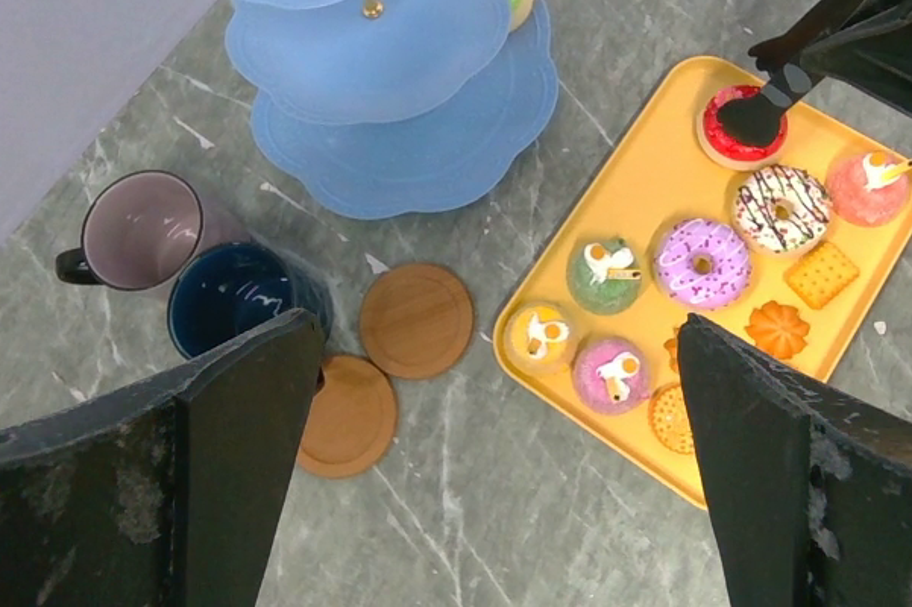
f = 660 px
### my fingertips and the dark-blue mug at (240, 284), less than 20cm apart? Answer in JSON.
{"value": false}

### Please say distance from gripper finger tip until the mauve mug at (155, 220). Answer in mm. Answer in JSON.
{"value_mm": 449}

